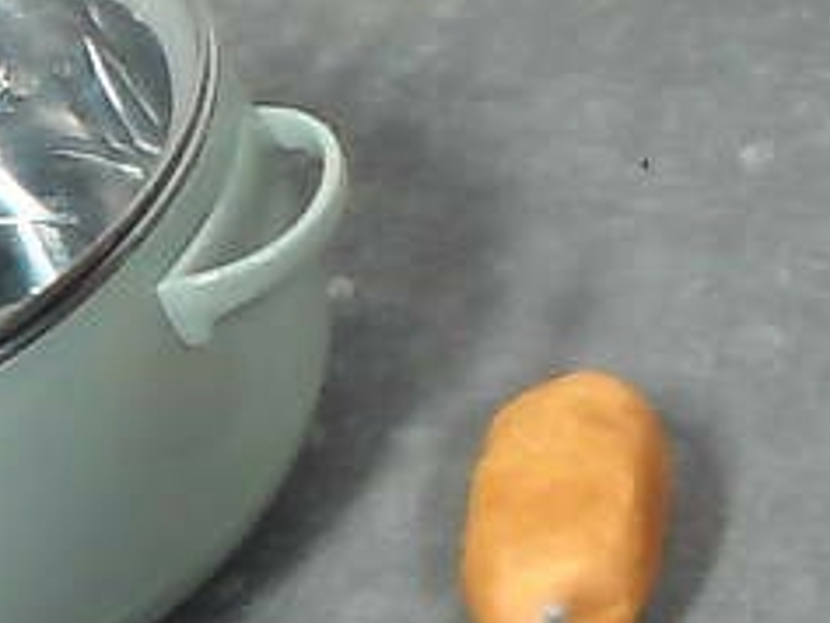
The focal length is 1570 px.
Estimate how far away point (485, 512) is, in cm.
43.1
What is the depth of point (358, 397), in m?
0.528
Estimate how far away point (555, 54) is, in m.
0.633
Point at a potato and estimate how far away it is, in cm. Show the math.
Pixel: (565, 512)
Opposite edges: (466, 506), (667, 533)
Apparent span = √((667 − 466)² + (533 − 506)²) = 203 px
Actual span ≈ 5.6 cm
Distance = focal length × actual span / apparent span = 1570 × 5.6 / 203 = 43.3 cm
